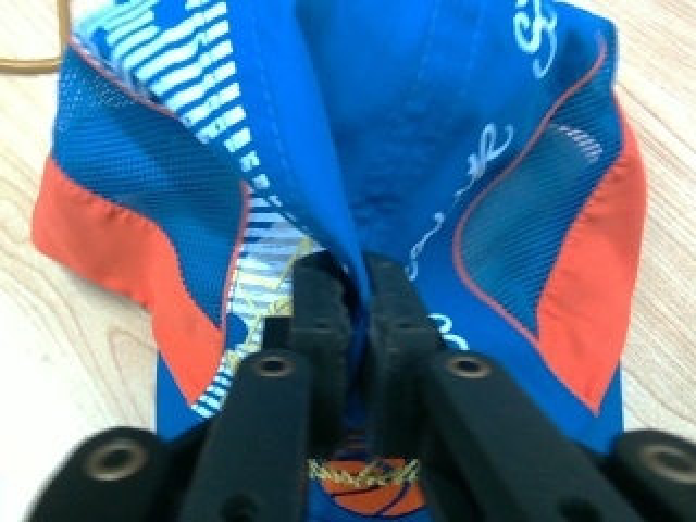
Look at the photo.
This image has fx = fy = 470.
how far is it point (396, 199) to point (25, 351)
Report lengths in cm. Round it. About 15 cm.
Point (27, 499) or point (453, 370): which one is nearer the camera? Point (453, 370).
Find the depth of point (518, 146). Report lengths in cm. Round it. About 14 cm.
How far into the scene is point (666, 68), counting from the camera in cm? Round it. About 21 cm.
